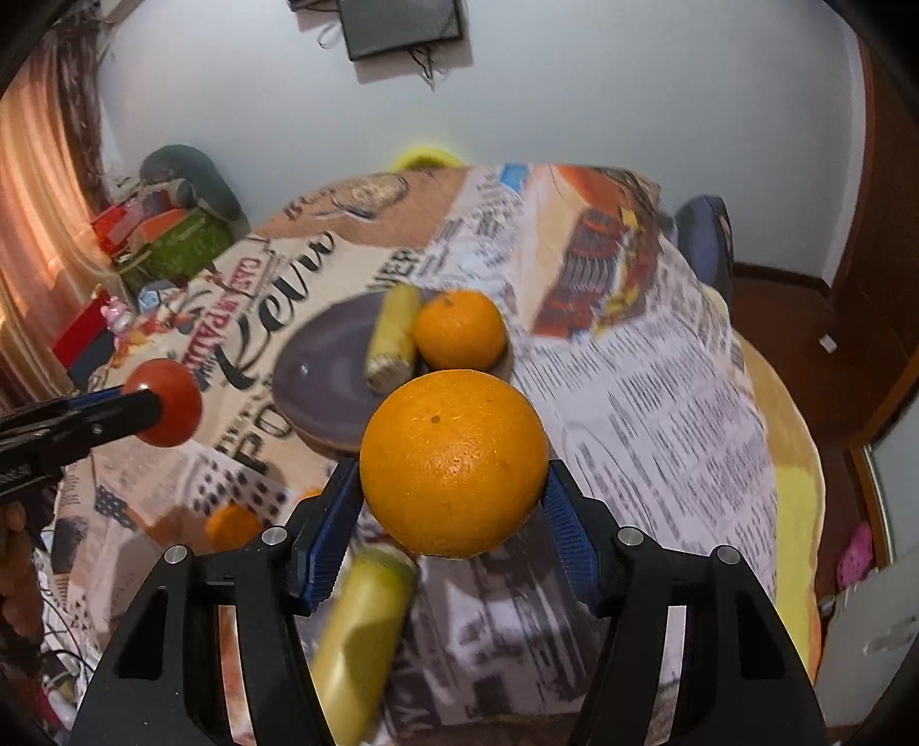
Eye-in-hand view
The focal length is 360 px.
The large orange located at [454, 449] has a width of 5.7 cm.
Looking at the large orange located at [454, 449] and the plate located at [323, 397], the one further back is the plate.
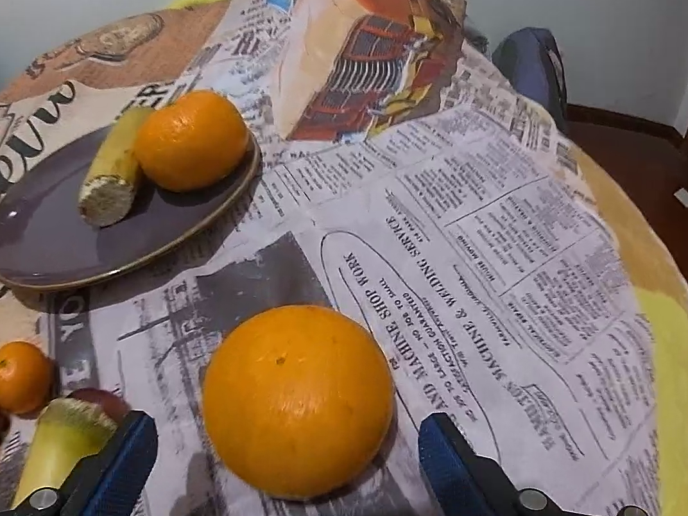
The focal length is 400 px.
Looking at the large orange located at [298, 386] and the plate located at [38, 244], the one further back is the plate.
